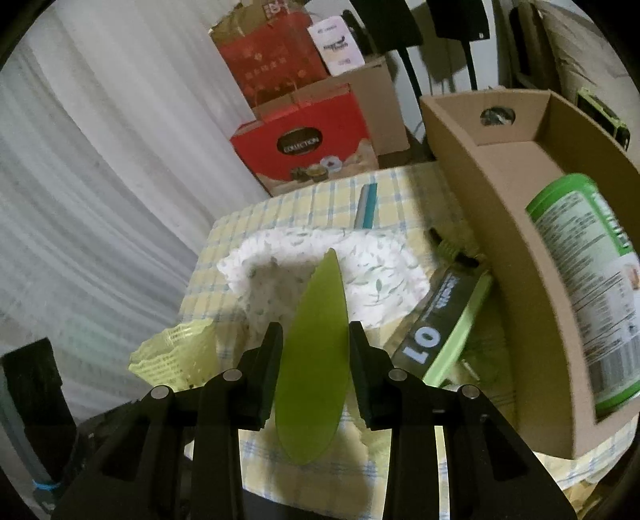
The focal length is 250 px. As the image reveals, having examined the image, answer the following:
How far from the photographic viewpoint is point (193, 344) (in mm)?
150

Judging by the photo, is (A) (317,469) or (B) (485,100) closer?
(A) (317,469)

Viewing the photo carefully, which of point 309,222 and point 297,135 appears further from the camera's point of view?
point 297,135

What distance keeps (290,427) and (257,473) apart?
13.7 centimetres

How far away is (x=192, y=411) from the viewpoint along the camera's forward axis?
0.06 metres

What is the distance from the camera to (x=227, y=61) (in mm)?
443

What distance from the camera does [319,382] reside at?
0.343ft

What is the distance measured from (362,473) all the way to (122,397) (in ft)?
1.67

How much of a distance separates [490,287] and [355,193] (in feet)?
0.70

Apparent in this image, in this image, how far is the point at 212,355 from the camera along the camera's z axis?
15.8 centimetres

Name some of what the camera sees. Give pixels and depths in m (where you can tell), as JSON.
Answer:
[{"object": "cardboard box", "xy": [496, 224], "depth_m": 0.143}, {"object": "cloth", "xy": [360, 272], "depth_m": 0.207}, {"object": "green-capped canister", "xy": [592, 288]}]

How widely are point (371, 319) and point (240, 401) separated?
0.533ft

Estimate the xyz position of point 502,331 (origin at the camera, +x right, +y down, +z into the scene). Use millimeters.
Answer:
(155, 54, 153)

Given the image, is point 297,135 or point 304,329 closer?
point 304,329

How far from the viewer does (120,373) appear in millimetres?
368

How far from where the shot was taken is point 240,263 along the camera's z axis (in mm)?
240

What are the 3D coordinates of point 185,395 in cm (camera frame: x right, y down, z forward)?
(-4.5, 4.5, 6.9)

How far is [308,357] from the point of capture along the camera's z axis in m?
0.11
